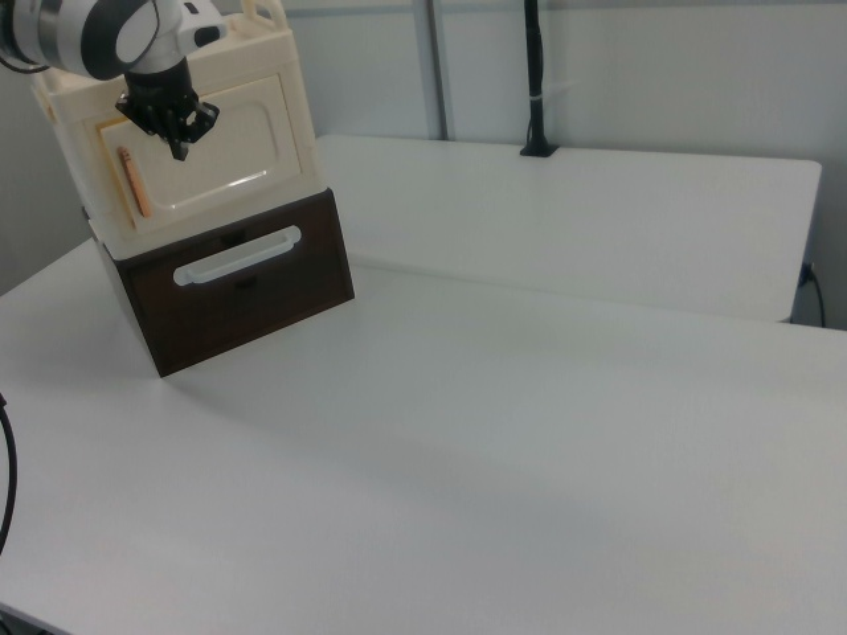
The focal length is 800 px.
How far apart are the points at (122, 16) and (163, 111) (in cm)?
23.3
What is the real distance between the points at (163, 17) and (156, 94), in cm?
10.3
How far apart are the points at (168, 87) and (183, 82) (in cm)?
2.2
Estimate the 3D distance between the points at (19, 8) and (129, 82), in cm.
18.4
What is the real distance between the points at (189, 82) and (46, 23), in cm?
22.8
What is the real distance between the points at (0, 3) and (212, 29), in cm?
22.9
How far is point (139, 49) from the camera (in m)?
0.82
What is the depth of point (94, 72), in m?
0.79
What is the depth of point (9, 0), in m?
0.77
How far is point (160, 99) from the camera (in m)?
0.96
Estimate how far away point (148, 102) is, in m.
0.96
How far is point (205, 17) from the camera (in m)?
0.93
